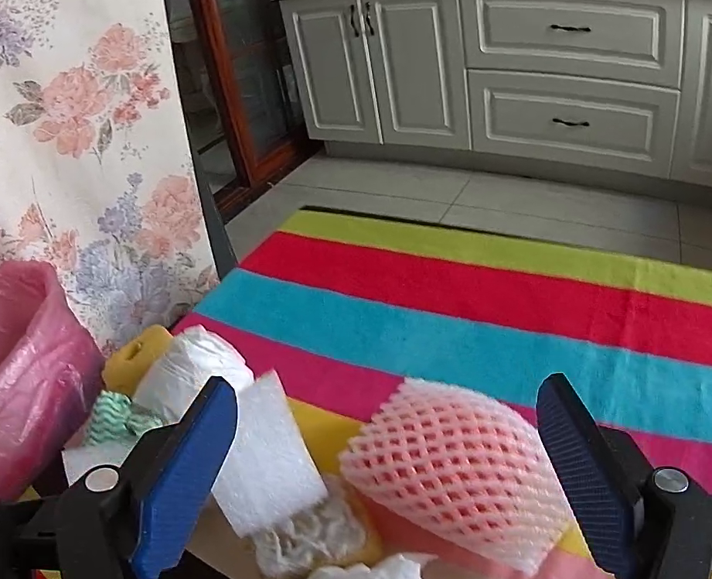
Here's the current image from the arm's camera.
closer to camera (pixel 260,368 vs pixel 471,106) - Pixel 260,368.
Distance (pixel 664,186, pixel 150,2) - 1.60 meters.
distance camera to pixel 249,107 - 1.99 meters.
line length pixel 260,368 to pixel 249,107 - 1.89 meters.
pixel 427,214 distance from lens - 1.62 meters.
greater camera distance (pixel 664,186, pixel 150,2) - Pixel 664,186.
